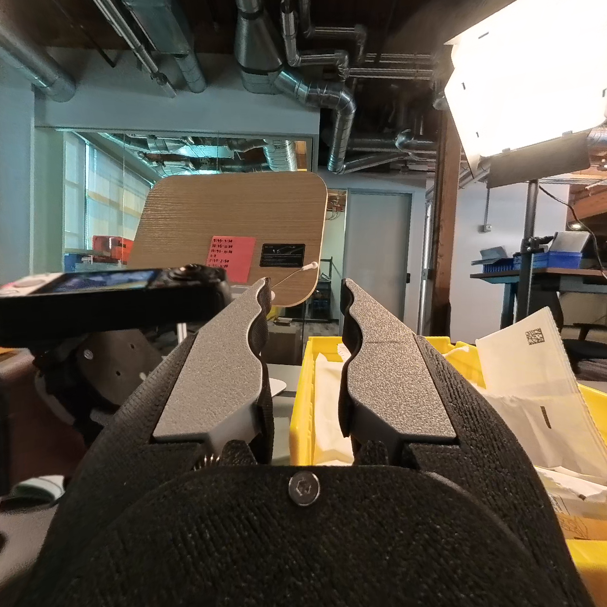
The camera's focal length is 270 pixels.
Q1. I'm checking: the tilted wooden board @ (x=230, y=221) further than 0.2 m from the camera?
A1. yes

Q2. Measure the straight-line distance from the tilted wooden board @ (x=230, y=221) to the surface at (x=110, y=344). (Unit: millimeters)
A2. It's about 329 mm.

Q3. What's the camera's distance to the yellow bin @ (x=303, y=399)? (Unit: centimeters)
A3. Looks like 18.1 cm.

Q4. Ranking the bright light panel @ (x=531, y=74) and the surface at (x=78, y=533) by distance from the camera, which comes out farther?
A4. It's the bright light panel @ (x=531, y=74).

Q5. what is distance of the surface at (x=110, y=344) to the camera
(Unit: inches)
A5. Maybe 6.6 in.

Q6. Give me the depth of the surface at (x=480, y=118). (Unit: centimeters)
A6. Estimated at 56.4 cm.

